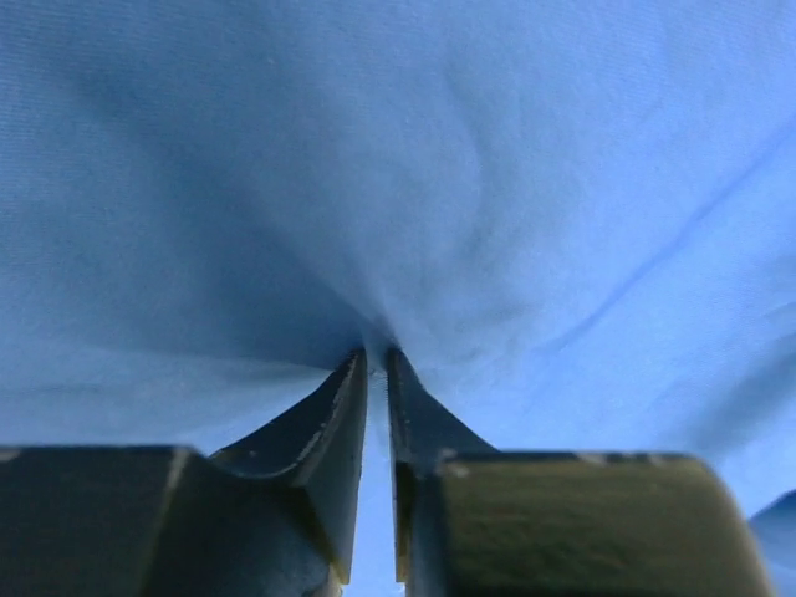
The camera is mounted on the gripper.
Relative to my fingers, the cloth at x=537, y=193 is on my right.
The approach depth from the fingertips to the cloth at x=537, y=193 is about 0.7 inches.
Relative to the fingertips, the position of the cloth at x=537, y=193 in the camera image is higher.
